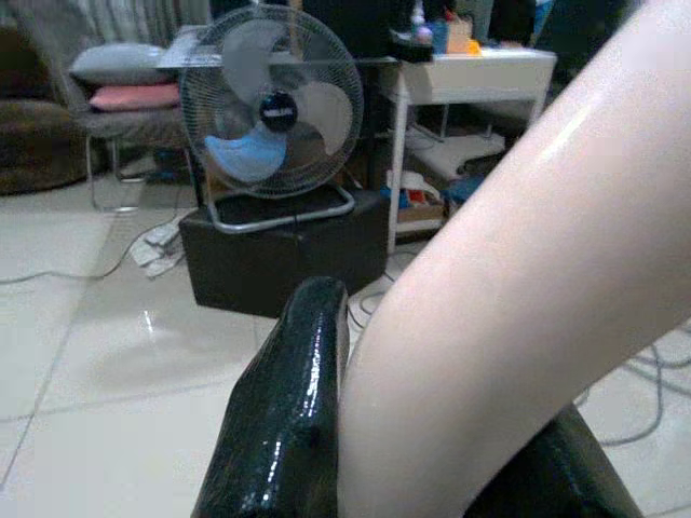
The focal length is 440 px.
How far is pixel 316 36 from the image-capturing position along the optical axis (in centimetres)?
96.9

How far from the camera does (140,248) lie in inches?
56.91

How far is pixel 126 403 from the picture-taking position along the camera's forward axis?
0.98 m

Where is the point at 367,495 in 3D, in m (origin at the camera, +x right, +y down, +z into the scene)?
(0.003, 0.034, 0.061)

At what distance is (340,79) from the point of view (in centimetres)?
99.9

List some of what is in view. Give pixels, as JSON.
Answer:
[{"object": "pale dustpan handle", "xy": [518, 271]}]

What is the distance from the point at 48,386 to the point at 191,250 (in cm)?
44.8

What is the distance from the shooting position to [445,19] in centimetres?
122.9

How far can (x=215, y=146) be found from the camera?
988 millimetres

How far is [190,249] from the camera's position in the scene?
1140mm

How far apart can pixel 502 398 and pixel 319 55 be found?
1.03m

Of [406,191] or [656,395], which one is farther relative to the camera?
[406,191]

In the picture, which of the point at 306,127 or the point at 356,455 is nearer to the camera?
the point at 356,455

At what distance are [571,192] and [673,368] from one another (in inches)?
51.80

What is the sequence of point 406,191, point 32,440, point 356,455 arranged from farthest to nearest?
point 406,191 > point 32,440 > point 356,455

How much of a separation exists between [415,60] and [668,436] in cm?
103.1

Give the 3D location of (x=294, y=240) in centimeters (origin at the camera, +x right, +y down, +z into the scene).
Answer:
(-12.4, -3.4, 105.2)

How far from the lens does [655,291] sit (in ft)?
0.19
